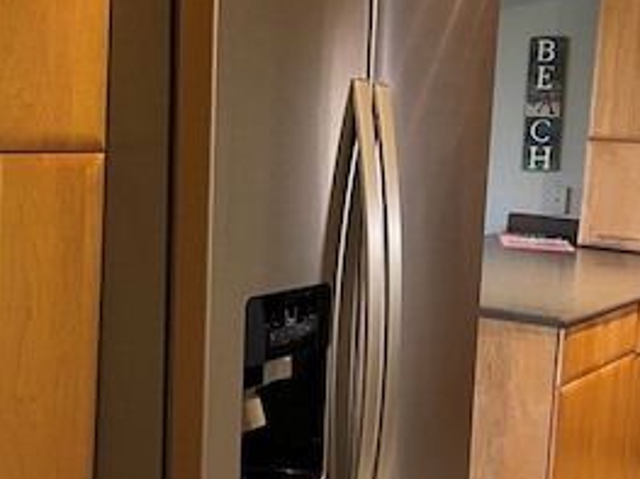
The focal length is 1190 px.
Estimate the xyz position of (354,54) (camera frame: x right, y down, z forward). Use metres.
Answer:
(0.05, -0.29, 1.88)

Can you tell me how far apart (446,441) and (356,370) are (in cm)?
47

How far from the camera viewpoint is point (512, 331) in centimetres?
345

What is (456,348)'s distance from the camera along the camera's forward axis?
232 centimetres

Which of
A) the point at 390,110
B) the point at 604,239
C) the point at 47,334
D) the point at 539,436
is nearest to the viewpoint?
the point at 47,334

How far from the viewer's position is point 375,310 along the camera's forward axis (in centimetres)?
192

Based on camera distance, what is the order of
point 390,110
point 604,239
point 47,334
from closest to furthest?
point 47,334 → point 390,110 → point 604,239

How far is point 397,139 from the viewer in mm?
2015

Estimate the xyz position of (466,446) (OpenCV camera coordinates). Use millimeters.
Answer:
(292, 417, 2416)

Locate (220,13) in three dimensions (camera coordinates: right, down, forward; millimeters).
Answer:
(-134, -302, 1587)

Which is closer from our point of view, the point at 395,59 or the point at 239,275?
the point at 239,275

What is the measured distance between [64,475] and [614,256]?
358 centimetres

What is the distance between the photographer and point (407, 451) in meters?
2.18

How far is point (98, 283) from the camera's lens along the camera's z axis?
1.67m

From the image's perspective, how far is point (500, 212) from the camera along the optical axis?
5375 mm

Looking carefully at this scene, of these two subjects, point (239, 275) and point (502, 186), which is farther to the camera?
point (502, 186)

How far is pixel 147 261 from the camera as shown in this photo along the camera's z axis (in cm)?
165

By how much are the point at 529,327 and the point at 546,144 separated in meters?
1.92

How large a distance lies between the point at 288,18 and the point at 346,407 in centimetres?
64

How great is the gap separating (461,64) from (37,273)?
3.26 feet

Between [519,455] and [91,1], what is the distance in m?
2.27

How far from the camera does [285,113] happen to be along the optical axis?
1732mm

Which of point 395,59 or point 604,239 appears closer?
point 395,59
